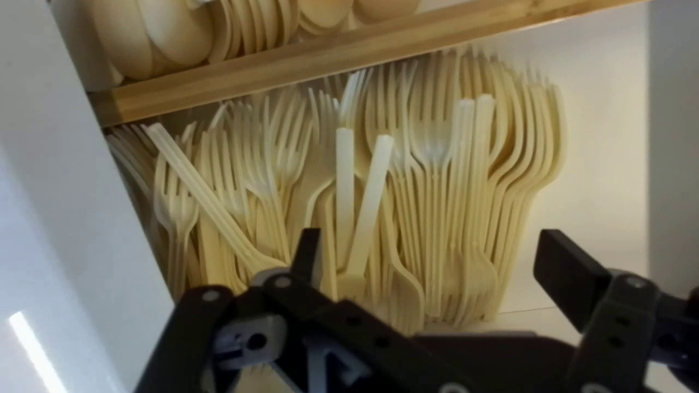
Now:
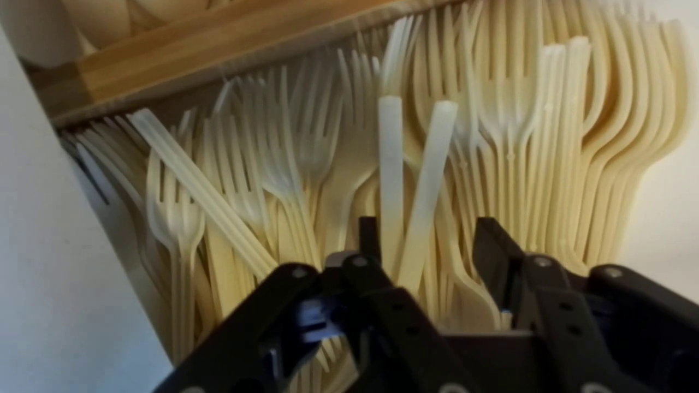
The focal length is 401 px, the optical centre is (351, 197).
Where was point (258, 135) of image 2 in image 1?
[244, 147]
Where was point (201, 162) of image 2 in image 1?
[198, 165]
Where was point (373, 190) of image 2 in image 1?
[332, 195]
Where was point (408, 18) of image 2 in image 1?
[361, 71]
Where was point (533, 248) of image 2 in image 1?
[452, 246]
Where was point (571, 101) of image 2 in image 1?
[479, 139]
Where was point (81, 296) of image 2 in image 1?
[123, 260]
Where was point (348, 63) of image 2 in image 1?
[316, 98]
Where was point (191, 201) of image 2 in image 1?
[188, 194]
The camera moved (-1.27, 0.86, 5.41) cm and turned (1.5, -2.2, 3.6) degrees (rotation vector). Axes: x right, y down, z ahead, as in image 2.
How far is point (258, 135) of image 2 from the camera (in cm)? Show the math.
Same point in image 1: (244, 147)
Lens distortion: small
Corrected for the turn = (244, 147) rotated by (-1.5, 2.2, -3.6) degrees = (258, 164)
Disparity in y = 164 - 135 = 29 px
Pixels from centre = 164 - 197 = -33 px
Depth = (focal length · move down - pixels from centre · move ahead) / disparity = (401 · 0.86 - (-33) · 5.41) / 29 = (344.86 - (-178.53)) / 29 = 523.39 / 29 = 18.0 cm
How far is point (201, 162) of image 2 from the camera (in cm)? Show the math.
Same point in image 1: (198, 165)
Lens distortion: small
Corrected for the turn = (198, 165) rotated by (-1.5, 2.2, -3.6) degrees = (214, 185)
Disparity in y = 185 - 162 = 23 px
Pixels from centre = 185 - 197 = -12 px
Depth = (focal length · move down - pixels from centre · move ahead) / disparity = (401 · 0.86 - (-12) · 5.41) / 23 = (344.86 - (-64.92)) / 23 = 409.78 / 23 = 17.8 cm
